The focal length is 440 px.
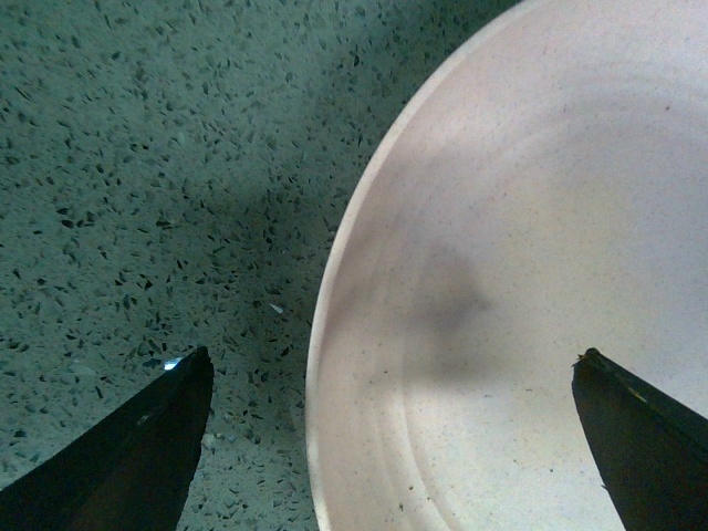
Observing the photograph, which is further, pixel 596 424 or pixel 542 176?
pixel 542 176

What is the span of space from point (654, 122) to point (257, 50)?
0.124 metres

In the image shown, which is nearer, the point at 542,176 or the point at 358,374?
the point at 358,374

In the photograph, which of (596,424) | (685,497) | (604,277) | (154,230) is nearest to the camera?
(685,497)

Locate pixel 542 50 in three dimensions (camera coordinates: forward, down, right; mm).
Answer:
(113, -57, 49)

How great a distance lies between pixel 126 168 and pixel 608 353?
0.149 metres

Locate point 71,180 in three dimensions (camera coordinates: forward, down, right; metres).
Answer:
(0.110, -0.023, -0.071)

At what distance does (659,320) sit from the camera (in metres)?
0.140

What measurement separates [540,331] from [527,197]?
4.0 cm

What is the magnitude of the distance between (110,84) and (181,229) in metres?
0.041

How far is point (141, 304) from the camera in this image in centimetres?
11.3

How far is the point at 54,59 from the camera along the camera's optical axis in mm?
110

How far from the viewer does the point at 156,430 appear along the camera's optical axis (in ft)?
0.242

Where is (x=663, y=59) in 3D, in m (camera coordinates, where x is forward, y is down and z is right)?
(0.128, -0.062, 0.091)

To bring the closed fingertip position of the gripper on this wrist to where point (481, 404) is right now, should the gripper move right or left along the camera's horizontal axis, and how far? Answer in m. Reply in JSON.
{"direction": "right", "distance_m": 0.028}

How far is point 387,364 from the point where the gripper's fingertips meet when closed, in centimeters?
1.7

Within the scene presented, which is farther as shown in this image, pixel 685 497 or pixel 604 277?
pixel 604 277

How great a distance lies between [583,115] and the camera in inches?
5.22

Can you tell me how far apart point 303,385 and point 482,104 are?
88 mm

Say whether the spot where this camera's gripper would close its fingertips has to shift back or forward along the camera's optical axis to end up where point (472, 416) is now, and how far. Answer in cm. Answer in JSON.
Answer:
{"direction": "forward", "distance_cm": 2.5}

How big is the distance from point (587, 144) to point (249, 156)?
4.01 inches

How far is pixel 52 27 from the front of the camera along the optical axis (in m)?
0.110

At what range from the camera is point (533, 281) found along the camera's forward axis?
131mm

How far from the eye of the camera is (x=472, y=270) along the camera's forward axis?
12.8cm

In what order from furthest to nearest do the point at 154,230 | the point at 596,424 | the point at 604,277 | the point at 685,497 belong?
the point at 604,277
the point at 154,230
the point at 596,424
the point at 685,497

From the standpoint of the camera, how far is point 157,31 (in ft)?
0.376

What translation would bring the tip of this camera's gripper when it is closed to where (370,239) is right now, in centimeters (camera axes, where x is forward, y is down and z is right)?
(0.3, -2.9, -0.5)
